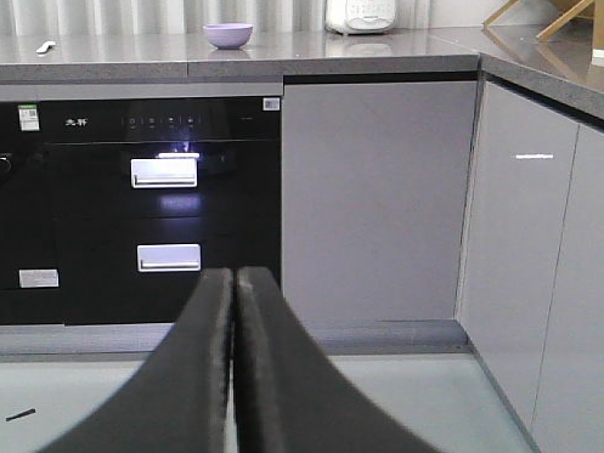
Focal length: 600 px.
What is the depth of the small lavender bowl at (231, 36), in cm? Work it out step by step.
Actual size ~ 11.7 cm
Opposite edges: (205, 36), (250, 36)
Apparent size = 250 - 205 = 45 px
Distance from the camera = focal length * actual size / apparent size = 600 * 11.7 / 45 = 156.0 cm
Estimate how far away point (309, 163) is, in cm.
150.5
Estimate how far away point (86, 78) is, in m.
1.430
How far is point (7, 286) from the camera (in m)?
1.625
